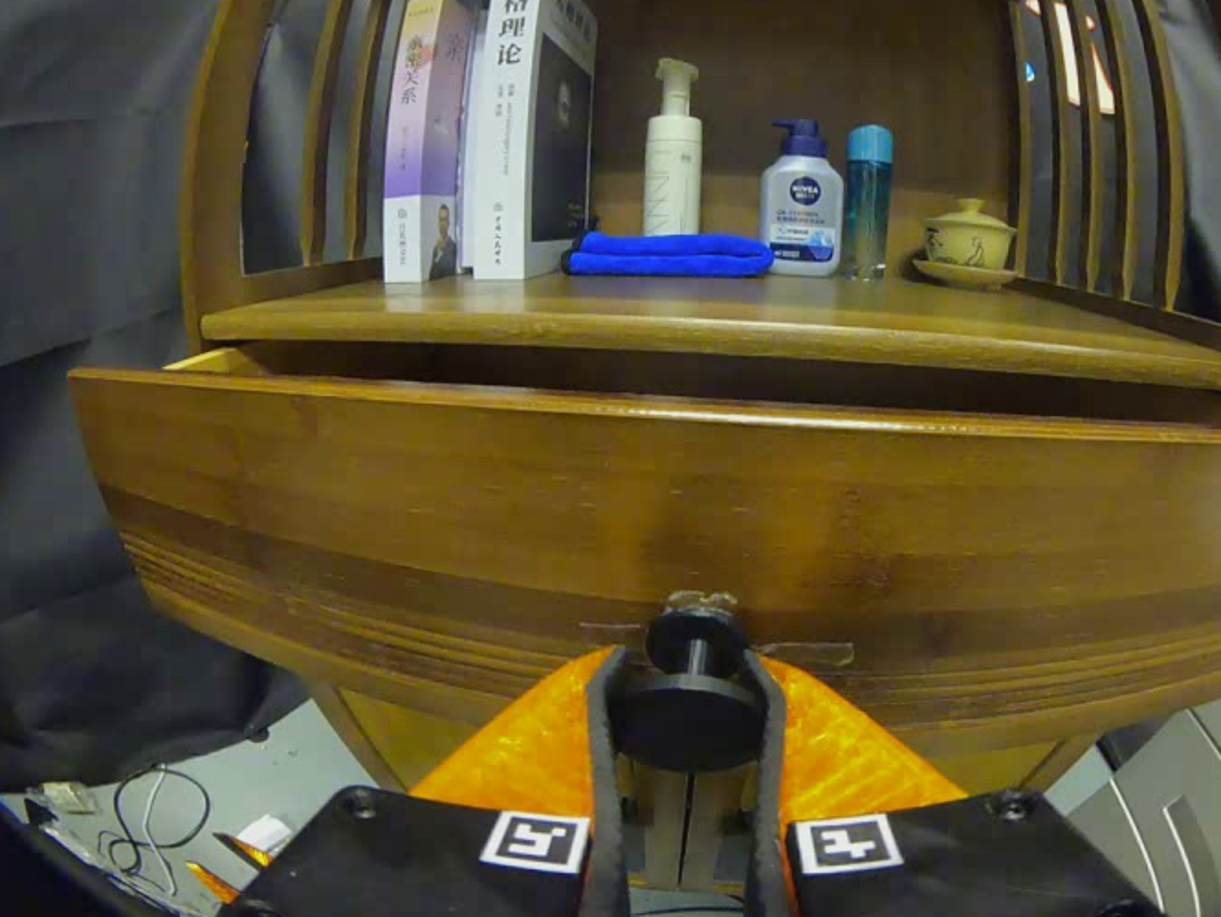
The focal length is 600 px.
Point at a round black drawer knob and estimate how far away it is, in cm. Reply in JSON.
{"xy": [688, 710], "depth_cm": 11.4}
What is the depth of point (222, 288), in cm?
23.4
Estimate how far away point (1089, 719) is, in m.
0.155
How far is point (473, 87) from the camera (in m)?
0.315
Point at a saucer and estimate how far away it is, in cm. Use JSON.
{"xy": [970, 274], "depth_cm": 41.6}
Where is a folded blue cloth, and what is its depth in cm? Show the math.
Location: (670, 254)
Edge pixels: (569, 254), (772, 257)
Span in the image = √((772 - 569)² + (257 - 254)²) = 203 px
Actual span ≈ 13.2 cm
Distance = focal length × actual span / span in the image = 600 × 13.2 / 203 = 39.0 cm
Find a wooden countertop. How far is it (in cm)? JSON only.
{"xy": [758, 316], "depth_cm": 22.3}
